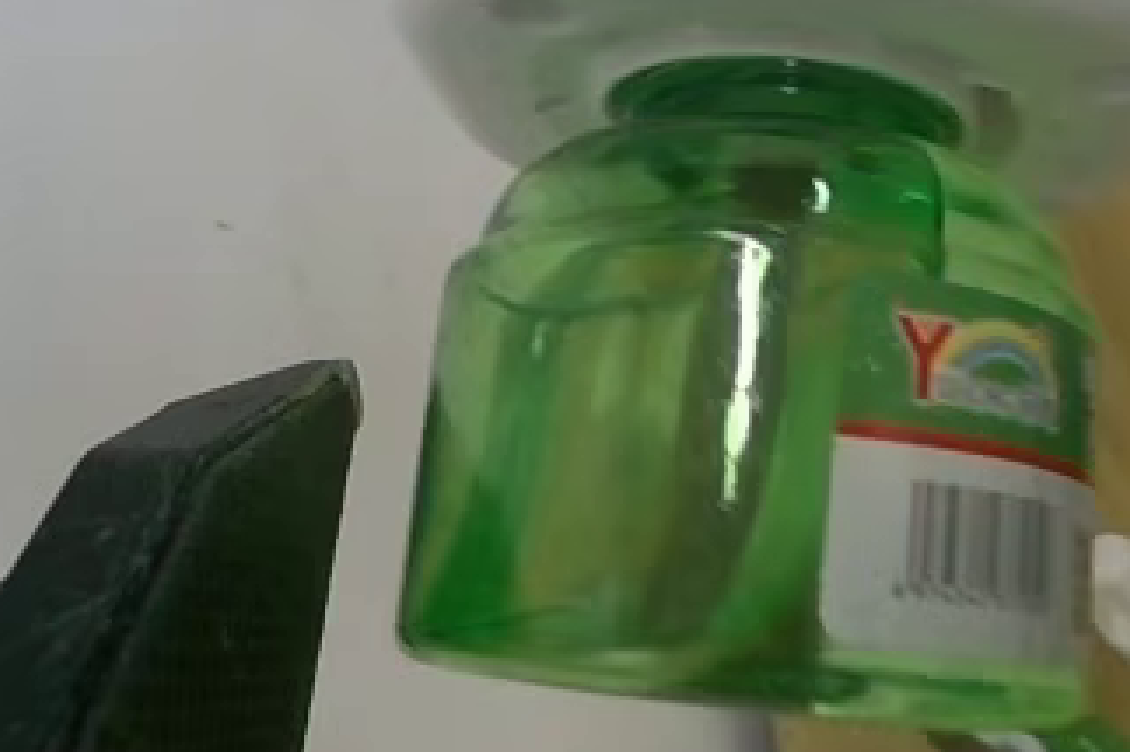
Side to side, the width of the white label seen at column 956, row 550 is about 1.1 cm.
The estimated width of the translucent green bottle seen at column 760, row 428 is 4.2 cm.
The estimated distance from the white label seen at column 956, row 550 to the translucent green bottle seen at column 760, row 428 is 1.3 cm.
